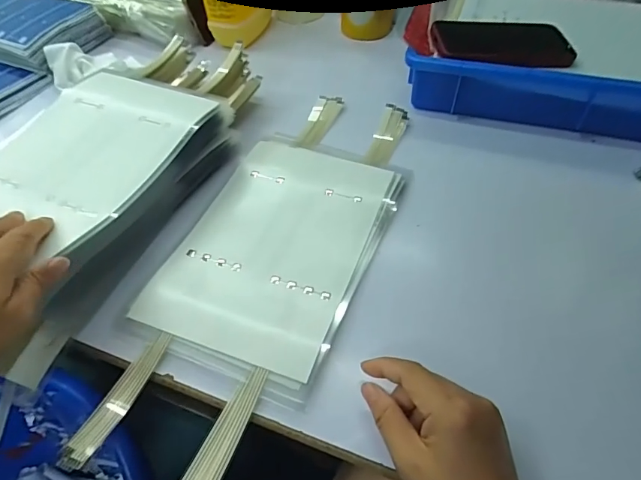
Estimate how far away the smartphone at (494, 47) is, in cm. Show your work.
Edges: (430, 40), (573, 47)
Actual size across the line of sight: about 18.2 cm
Apparent size = sqrt((573 - 430)^2 + (47 - 40)^2) = 143 px
Focal length: about 440 px
Depth = focal length * actual size / apparent size = 440 * 18.2 / 143 = 56.0 cm
